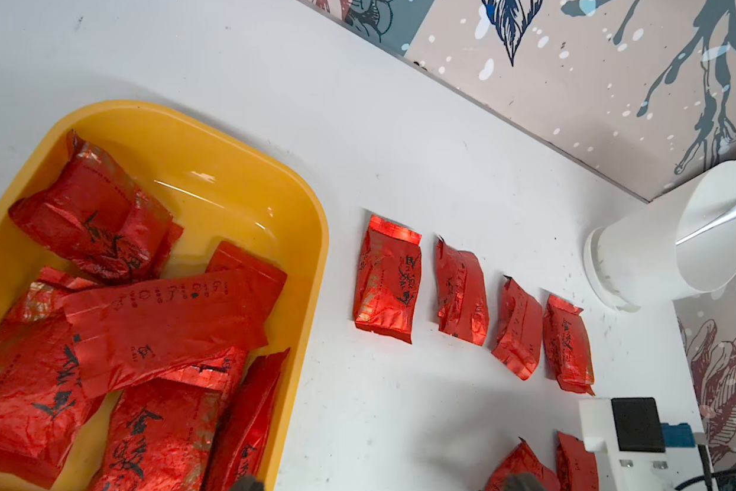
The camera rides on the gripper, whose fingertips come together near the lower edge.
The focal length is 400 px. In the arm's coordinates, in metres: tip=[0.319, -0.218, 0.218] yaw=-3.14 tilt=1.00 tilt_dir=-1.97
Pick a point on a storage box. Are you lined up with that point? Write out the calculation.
Storage box: at (311, 212)
Where the gripper would land if it went straight down: (221, 469)
Offset right in the picture ≈ 0.026 m
Offset up in the picture ≈ 0.158 m
Picture right, in the arm's axes = (cos(yaw), sin(yaw)) = (cos(-3.14), sin(-3.14)) = (-1.000, -0.002)
Picture up, in the arm's axes = (-sin(yaw), cos(yaw)) = (0.002, -1.000)
Move = offset right · picture right + offset up · picture up = 0.026 · (-1.000, -0.002) + 0.158 · (0.002, -1.000) = (-0.026, -0.158) m
Goal = tip + move = (0.319, -0.218) + (-0.026, -0.158) = (0.293, -0.376) m
Distance to move = √((-0.026)² + (-0.158)²) = 0.160 m
Lined up (within 0.02 m)? 0.160 ≥ 0.02, so no
